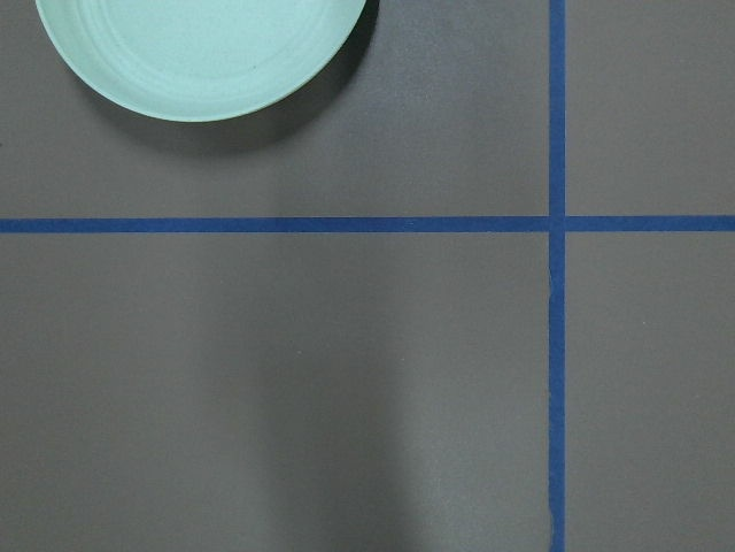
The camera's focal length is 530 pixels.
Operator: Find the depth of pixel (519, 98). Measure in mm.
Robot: 341 mm.
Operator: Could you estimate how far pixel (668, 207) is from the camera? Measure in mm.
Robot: 334 mm.
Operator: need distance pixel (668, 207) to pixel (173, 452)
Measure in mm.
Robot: 360 mm.
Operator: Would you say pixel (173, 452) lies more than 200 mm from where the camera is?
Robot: Yes.
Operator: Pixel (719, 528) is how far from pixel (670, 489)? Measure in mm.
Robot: 39 mm.
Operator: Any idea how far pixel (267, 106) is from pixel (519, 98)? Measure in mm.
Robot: 160 mm.
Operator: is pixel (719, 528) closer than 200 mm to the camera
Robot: No.
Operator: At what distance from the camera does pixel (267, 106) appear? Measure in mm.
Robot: 322 mm.
